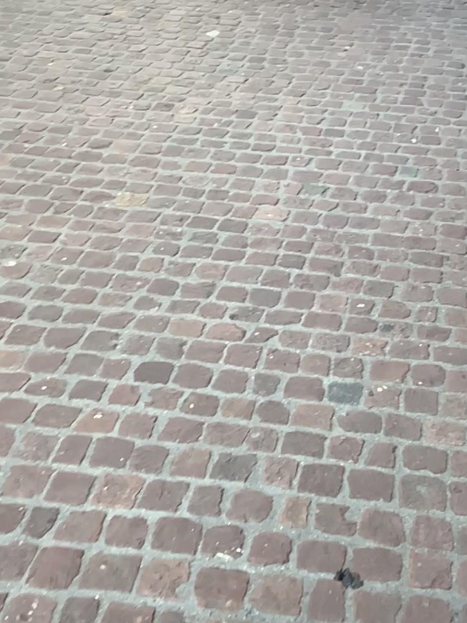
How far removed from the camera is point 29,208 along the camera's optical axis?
3171mm

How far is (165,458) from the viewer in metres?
2.13

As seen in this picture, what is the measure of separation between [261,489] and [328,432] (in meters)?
0.24

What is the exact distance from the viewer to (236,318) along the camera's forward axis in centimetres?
260

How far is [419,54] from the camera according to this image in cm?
448

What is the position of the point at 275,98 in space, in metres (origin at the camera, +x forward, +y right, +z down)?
(4.00, 0.18, -0.92)

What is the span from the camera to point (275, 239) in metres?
2.97

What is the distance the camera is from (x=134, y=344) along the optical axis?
2.50 m

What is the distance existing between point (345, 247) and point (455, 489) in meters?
1.09

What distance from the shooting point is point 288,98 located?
4.00 m

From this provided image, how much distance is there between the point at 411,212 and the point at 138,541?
164 centimetres

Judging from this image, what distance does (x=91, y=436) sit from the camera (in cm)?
220

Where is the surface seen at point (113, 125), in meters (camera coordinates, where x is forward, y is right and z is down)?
(3.76, -0.48, -0.75)

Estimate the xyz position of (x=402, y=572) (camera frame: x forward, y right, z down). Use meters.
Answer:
(1.82, 0.33, 0.51)

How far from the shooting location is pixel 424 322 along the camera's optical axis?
2.55 metres
